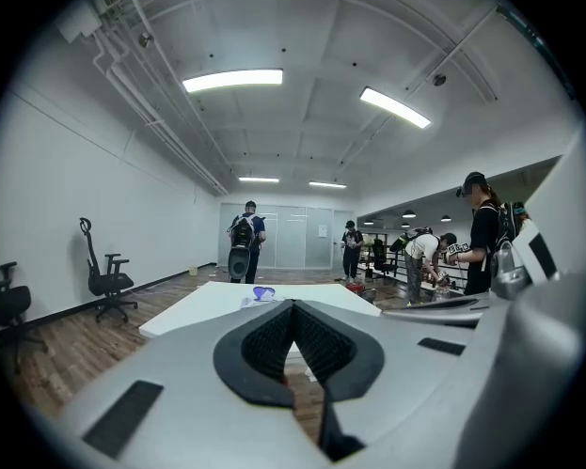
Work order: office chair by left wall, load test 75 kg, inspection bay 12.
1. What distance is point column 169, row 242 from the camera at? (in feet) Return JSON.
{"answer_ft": 8.3}
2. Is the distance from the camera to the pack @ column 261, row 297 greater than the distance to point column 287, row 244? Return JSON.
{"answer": false}
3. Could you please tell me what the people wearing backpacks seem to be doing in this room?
Working with wearable or hand-held equipment
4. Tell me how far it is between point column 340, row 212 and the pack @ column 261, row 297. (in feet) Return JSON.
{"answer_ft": 17.3}
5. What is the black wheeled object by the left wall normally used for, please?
Sitting on
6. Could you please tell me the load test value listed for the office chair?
75 kg
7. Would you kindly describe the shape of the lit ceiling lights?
They are long, narrow rectangles.
